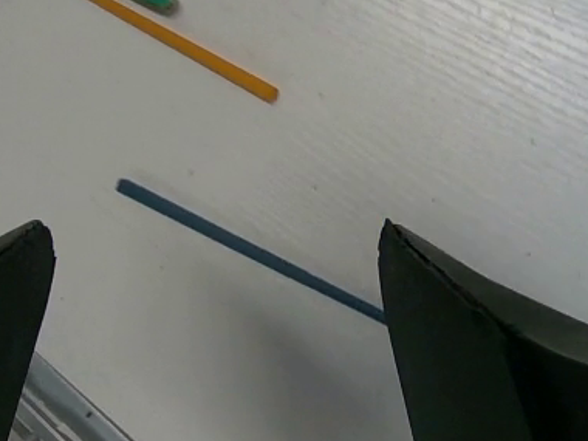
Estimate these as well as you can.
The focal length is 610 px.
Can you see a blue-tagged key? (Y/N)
N
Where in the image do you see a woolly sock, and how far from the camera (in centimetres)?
no woolly sock in view
Along the gripper's axis, how far is the orange stick at (132, 19) ahead of the jaws? I need it in centimetres.
16.3 cm
